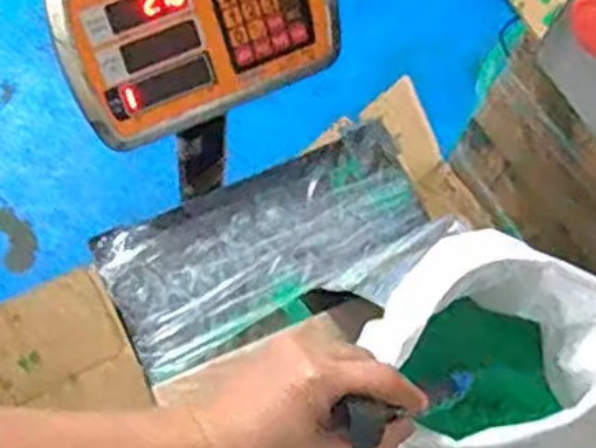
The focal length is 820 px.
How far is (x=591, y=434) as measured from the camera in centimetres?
53.0

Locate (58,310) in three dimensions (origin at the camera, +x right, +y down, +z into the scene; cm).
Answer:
(-36.2, 13.1, 120.6)

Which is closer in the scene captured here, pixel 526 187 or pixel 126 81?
pixel 126 81

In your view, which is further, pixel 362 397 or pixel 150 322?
pixel 150 322

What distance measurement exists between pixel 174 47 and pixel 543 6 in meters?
0.289

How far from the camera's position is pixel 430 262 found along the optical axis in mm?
555

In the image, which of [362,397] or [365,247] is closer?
[362,397]

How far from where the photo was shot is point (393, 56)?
1469mm

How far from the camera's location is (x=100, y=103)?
67.9 centimetres

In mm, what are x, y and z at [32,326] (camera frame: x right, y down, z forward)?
(-397, 154, 1188)

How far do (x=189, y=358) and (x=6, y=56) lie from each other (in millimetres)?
948

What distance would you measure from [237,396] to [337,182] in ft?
1.235

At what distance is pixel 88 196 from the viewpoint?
133.3 centimetres

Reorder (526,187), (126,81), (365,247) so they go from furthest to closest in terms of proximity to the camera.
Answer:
(526,187), (365,247), (126,81)

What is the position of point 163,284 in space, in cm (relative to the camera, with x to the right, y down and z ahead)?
(-12.4, 5.6, 74.5)

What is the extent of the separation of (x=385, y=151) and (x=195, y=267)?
217mm

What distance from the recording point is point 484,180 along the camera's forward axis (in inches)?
42.56

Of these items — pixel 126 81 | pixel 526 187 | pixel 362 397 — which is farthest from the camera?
pixel 526 187

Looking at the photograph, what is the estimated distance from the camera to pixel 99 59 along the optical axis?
0.664 m

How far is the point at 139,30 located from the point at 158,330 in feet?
0.873

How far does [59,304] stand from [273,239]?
560 mm

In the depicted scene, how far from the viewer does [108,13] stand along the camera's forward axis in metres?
0.655

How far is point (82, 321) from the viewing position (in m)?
1.203
